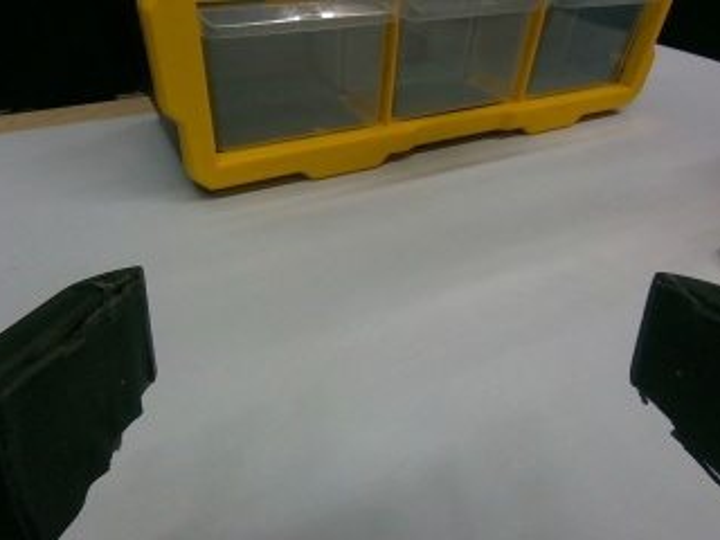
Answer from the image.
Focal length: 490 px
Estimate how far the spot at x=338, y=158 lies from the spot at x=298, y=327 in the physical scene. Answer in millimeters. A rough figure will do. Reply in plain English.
Somewhere around 143mm.
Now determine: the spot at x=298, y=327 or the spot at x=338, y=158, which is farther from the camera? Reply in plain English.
The spot at x=338, y=158 is more distant.
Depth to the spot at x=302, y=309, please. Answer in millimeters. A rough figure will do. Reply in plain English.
Looks like 232mm.
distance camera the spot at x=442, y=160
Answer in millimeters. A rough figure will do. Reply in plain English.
The depth is 358mm.
